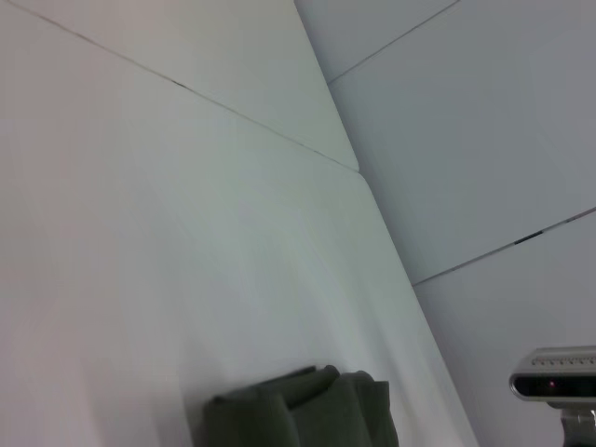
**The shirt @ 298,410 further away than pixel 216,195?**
no

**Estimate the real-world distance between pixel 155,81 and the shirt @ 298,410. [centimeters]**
I get 28.8 centimeters.

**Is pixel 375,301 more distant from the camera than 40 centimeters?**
yes

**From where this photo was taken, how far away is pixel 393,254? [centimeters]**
85.6 centimeters or so.

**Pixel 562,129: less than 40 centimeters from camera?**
no

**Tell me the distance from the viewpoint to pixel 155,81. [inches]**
Somewhere near 18.8 inches.

